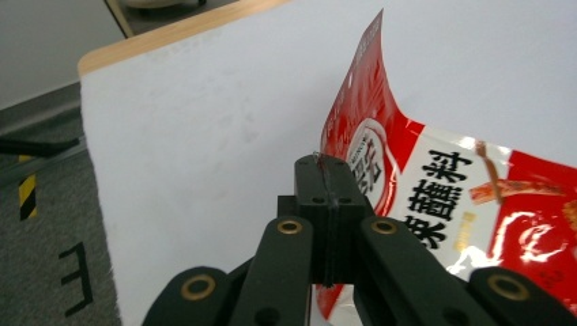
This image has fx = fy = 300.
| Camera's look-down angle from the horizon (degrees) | 53 |
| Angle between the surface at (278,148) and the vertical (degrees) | 90 |
